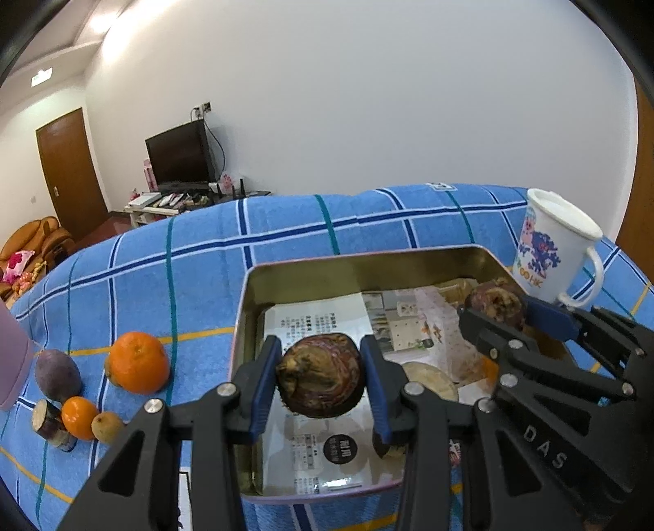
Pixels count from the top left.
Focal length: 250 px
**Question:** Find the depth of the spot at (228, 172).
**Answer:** 151.4 centimetres

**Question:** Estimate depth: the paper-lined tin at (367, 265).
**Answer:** 19.1 centimetres

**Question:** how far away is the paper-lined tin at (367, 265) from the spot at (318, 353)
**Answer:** 10.6 centimetres

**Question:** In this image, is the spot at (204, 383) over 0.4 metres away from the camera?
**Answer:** No

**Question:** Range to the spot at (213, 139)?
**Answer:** 137.1 centimetres

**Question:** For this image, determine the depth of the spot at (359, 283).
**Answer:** 20.4 centimetres

